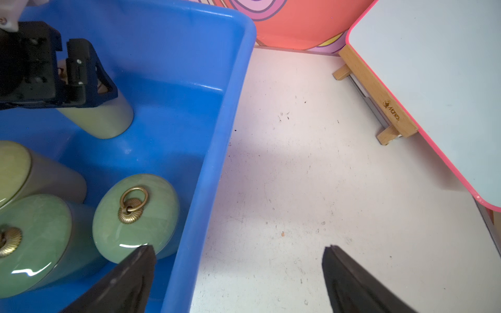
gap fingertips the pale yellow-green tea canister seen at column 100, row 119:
28.6 cm.
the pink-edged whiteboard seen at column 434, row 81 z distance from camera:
26.0 cm.
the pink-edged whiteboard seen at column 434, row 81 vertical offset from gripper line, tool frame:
Up 6.4 cm.
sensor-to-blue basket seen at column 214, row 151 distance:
16.3 cm.
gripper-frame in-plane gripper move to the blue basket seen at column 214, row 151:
Left 2.8 cm, then up 1.9 cm.
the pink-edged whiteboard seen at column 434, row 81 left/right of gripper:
Right.
